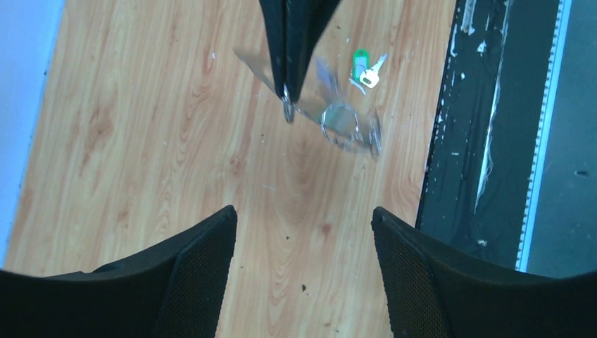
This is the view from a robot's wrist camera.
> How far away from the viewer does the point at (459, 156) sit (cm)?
Roughly 39.5 centimetres.
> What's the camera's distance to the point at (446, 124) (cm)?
40.3 centimetres or so.
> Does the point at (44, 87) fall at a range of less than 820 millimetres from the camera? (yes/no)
Yes
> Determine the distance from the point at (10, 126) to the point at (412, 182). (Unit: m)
Just about 0.718 metres.
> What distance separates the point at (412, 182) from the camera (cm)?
The camera is 40.8 centimetres from the point at (412, 182).
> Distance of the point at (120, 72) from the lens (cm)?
It's roughly 54.2 centimetres from the lens.
